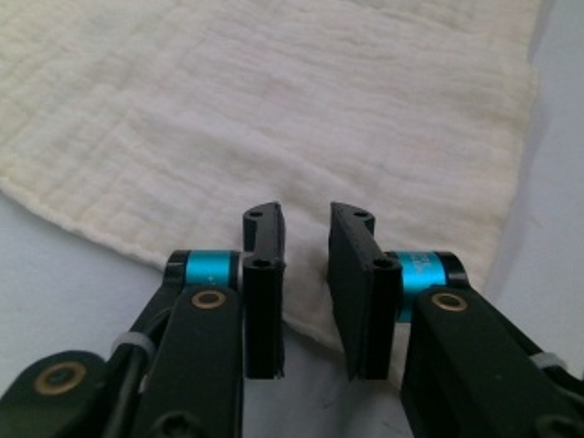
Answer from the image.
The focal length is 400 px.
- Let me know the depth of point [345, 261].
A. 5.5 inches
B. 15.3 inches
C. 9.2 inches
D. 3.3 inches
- D
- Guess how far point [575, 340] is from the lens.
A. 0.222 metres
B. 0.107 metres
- B
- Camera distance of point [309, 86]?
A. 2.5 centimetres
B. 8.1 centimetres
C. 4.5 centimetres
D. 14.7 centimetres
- D
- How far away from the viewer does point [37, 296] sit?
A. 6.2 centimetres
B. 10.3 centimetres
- B
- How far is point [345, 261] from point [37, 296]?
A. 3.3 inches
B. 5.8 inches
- A
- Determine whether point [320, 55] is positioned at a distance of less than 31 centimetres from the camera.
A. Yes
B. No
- A
